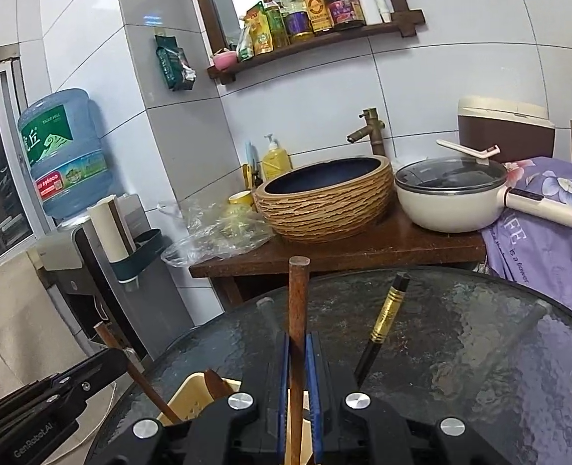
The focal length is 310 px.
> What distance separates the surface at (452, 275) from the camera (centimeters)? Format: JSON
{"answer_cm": 50}
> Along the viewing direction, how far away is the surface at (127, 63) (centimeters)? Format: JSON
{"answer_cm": 72}
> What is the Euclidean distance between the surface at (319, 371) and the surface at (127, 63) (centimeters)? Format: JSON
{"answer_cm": 97}
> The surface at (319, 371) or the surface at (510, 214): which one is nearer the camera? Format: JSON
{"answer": "surface at (319, 371)"}
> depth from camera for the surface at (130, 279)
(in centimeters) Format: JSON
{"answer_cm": 78}
